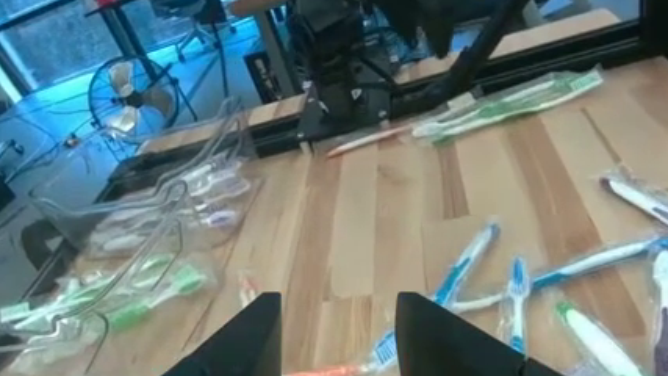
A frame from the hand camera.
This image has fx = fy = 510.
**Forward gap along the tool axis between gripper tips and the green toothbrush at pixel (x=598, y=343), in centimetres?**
14.9 centimetres

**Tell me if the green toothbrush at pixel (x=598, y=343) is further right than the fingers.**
Yes

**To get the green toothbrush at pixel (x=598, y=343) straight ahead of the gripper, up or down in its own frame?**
Down

